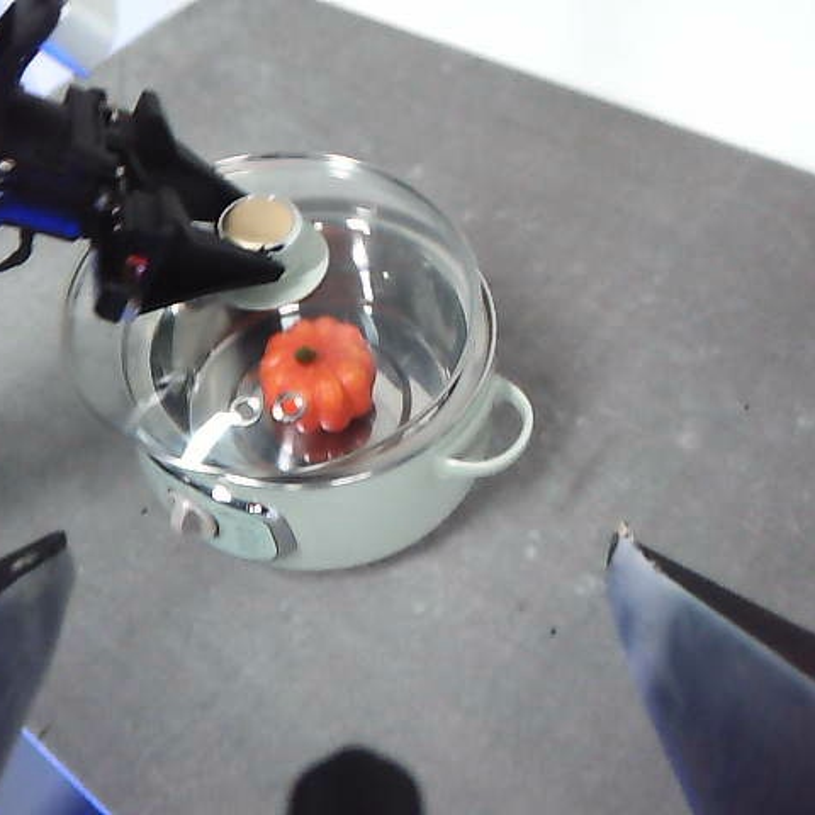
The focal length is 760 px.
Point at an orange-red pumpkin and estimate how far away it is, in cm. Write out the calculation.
Position in the image: (316, 376)
Edges: (257, 376), (376, 376)
Apparent size = 376 - 257 = 119 px
Physical size ≈ 8.1 cm
Distance from the camera = focal length × physical size / apparent size = 760 × 8.1 / 119 = 51.7 cm
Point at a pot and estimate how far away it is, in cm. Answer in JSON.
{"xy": [364, 511], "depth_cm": 44.7}
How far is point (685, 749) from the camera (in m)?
0.108
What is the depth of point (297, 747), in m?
0.469
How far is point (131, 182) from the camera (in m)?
0.390
